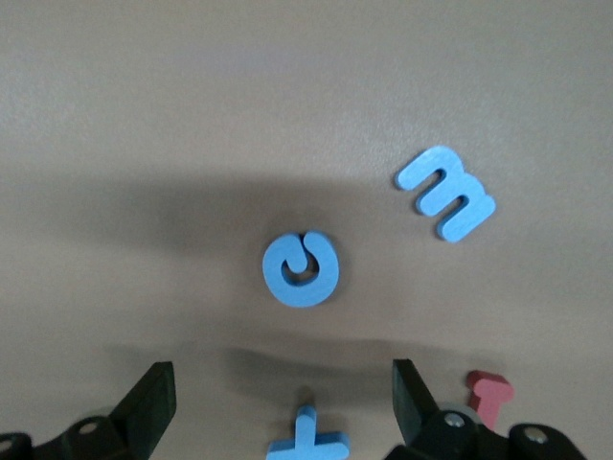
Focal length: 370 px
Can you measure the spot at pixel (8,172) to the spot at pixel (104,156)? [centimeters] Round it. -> Roughly 4 cm.
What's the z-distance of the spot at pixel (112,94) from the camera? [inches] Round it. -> Roughly 6 in.
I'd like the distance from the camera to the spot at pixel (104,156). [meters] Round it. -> Roughly 0.16 m.
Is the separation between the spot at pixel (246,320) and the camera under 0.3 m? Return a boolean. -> True
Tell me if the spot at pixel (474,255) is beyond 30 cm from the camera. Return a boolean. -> False
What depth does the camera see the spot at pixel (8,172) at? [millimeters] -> Roughly 161 mm.
